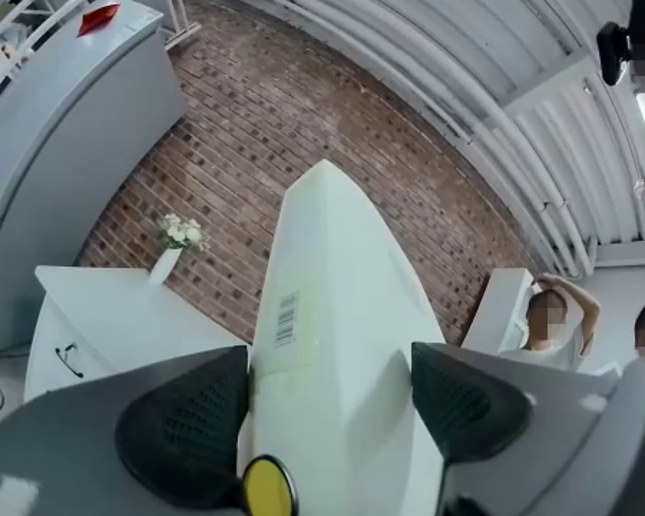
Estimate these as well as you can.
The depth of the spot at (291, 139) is 107 cm.
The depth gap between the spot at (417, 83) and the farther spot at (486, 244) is 29 cm.
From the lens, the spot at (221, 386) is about 7 cm away.
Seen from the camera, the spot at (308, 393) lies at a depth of 7 cm.
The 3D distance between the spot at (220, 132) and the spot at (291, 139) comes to 39 cm.
